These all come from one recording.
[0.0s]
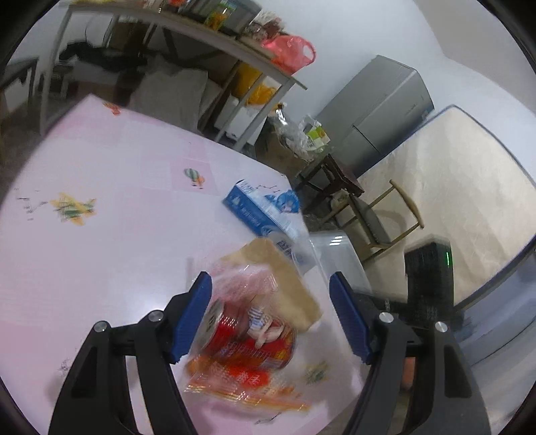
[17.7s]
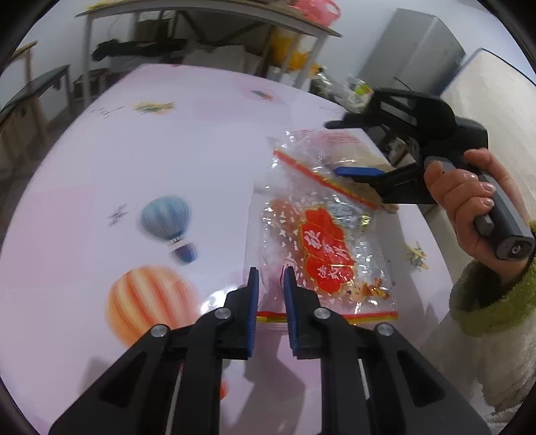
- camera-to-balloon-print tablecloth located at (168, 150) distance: 18.7 centimetres
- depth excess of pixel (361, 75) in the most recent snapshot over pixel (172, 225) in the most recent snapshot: 144.2 centimetres
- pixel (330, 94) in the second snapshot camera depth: 132.5 centimetres
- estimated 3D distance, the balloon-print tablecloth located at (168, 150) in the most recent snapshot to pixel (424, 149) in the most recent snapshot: 26.5 centimetres
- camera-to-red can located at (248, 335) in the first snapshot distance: 17.6 centimetres
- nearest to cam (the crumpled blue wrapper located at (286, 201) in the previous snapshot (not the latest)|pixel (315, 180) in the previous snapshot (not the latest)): the crumpled blue wrapper located at (286, 201) in the previous snapshot (not the latest)
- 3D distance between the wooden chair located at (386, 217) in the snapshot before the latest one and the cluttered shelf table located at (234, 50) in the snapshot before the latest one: 159.3 centimetres
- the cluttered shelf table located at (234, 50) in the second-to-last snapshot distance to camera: 52.5 centimetres
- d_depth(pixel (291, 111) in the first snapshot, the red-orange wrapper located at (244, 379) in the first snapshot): 179.2 centimetres
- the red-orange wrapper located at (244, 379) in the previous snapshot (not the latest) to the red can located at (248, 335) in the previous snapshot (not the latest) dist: 6.2 centimetres
